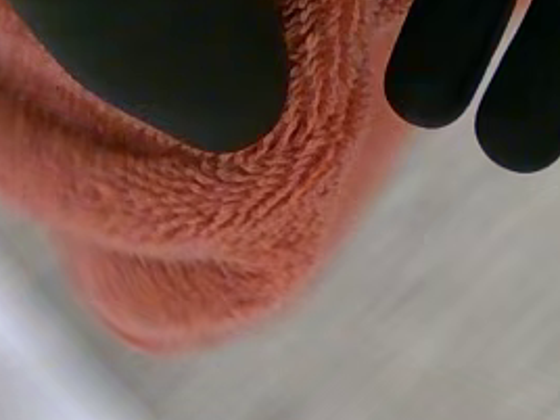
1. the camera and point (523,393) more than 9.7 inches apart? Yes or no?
Yes.
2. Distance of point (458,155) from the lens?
About 18.8 inches.
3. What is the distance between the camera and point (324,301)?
About 19.8 inches.
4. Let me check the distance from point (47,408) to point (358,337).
About 7.4 inches.
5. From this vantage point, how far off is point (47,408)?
About 20.3 inches.
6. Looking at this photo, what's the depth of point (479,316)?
About 18.5 inches.
